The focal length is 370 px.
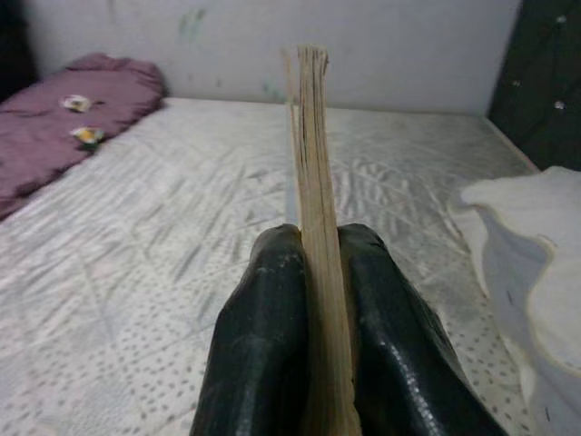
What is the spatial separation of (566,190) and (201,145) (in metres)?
0.872

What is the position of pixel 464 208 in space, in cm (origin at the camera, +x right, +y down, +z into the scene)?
(31.5, -1.9, 67.8)

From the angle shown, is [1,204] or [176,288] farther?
[1,204]

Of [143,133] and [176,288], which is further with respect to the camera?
[143,133]

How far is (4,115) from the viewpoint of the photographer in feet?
3.925

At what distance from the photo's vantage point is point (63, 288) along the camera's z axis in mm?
592

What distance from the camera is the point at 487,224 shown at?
0.594m

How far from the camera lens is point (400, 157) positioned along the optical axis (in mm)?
1031

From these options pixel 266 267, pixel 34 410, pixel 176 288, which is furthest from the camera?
pixel 176 288

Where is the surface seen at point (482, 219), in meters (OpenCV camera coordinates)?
(0.313, 0.001, 0.610)

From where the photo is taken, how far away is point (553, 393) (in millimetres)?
391

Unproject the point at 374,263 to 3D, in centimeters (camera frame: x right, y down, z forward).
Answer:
(1.6, 0.9, 7.2)

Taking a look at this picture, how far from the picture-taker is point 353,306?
0.220 feet

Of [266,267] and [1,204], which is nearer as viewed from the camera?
[266,267]

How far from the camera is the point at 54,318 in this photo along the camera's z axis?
541 mm

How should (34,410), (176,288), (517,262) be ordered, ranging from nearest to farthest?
(34,410)
(517,262)
(176,288)

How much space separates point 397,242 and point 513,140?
0.677m

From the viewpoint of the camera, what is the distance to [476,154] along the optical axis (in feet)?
3.450

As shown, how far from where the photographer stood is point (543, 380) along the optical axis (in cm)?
41.0

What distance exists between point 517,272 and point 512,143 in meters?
0.772

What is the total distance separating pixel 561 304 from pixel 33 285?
75.3 cm

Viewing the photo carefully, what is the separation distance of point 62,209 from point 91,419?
1.704ft
